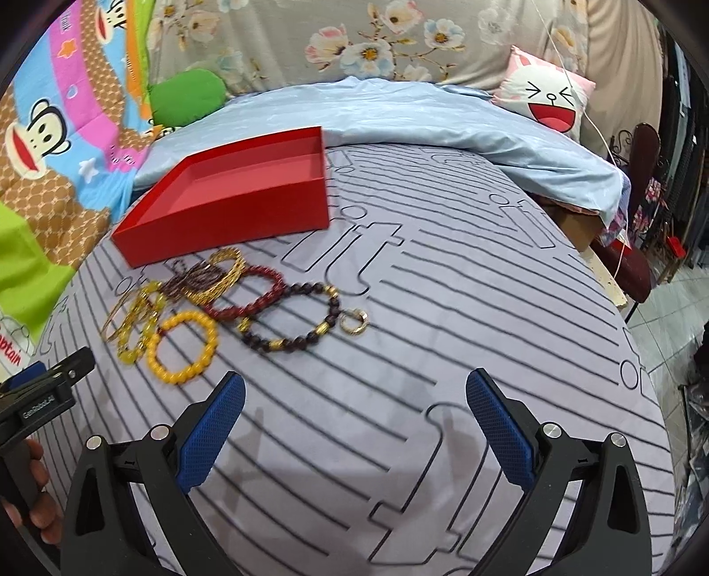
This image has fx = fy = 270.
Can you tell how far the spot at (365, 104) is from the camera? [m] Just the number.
0.574
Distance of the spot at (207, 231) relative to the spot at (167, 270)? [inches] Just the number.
2.4
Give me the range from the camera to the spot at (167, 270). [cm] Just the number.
23.0
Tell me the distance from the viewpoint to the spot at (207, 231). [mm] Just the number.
223
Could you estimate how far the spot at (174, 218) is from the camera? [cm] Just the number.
20.5
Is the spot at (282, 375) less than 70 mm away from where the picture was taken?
no
